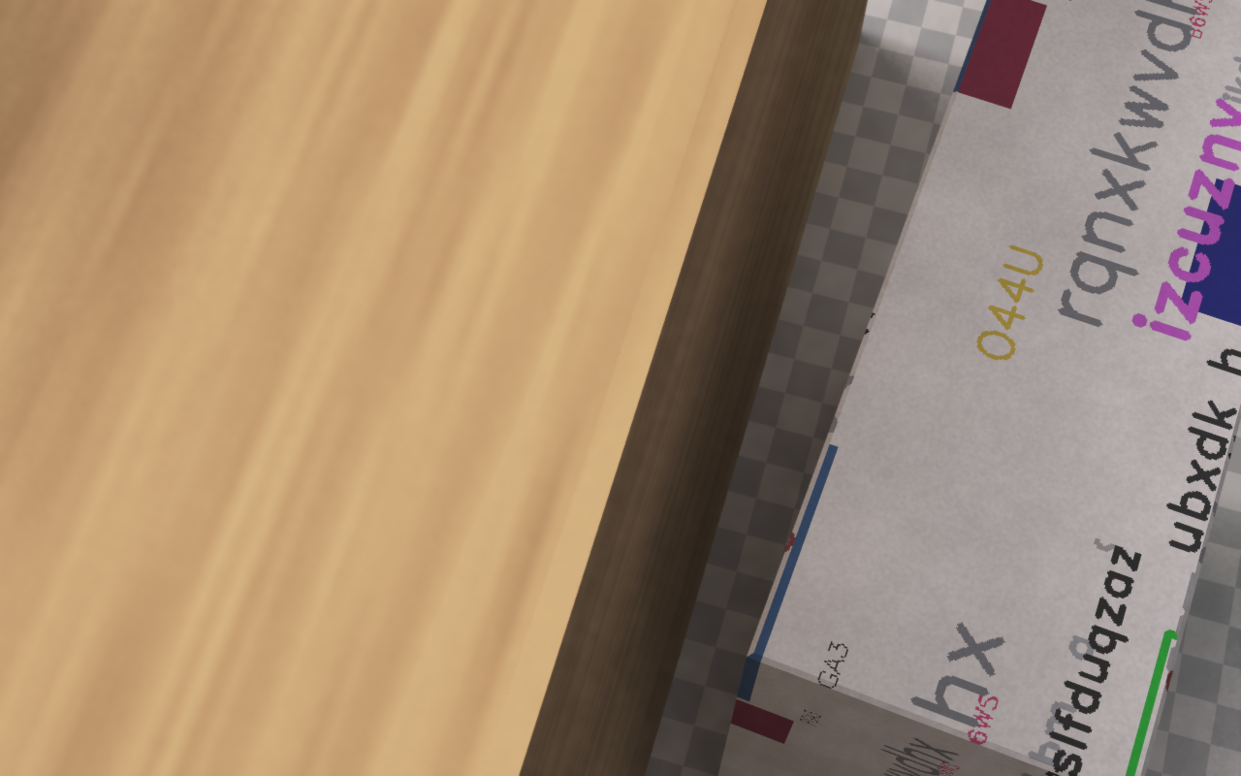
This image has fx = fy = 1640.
**Question:** Which is farther from the spot the photo was taken from, point x=310, y=585 or point x=947, y=533? Reply in plain English.
**Answer:** Point x=947, y=533.

**Question:** Which is farther from the spot the photo was taken from, point x=837, y=156 or point x=358, y=634? Reply in plain English.
**Answer:** Point x=837, y=156.

**Question:** Which is farther from the spot the photo was taken from, point x=282, y=66 or point x=806, y=188? Reply in plain English.
**Answer:** Point x=806, y=188.

**Question:** What's the distance to point x=735, y=475 from the camera position (millimetres)? Reply in plain English.
**Answer:** It's 485 millimeters away.

**Question:** How much is the distance from point x=310, y=585 to point x=735, y=475 (millimetres)? Reply in plain English.
**Answer:** They're about 306 millimeters apart.

